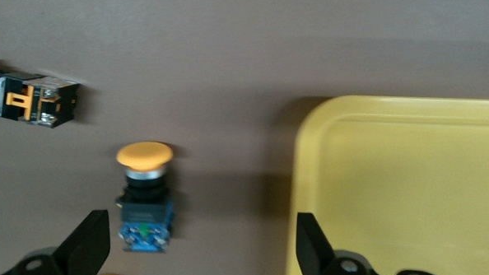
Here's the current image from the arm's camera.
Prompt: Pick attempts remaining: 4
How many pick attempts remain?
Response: 4 pick attempts

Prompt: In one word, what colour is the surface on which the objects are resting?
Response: Grey

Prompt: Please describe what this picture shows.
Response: A push button with a yellow-orange cap and a small black component with orange and metal parts lie on a plain grey surface beside a yellow plastic tray, with black gripper fingers at the bottom edge.

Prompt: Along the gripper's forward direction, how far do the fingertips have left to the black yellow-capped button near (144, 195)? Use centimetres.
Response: 6.7 cm.

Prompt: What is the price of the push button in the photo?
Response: The photo cannot show that.

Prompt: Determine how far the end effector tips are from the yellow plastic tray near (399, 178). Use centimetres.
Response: 17.1 cm.

